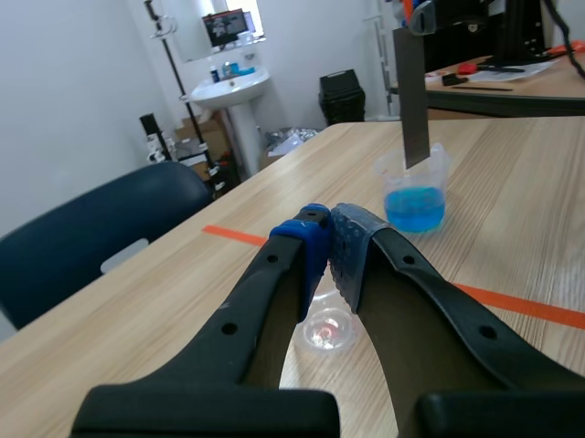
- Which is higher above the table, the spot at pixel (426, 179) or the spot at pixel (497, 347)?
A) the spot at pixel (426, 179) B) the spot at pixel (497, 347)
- B)
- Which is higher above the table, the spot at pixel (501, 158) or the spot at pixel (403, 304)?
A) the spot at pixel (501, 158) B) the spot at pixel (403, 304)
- B)
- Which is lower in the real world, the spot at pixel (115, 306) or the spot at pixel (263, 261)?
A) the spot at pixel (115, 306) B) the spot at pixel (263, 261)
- A)
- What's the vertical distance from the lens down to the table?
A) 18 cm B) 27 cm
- B)
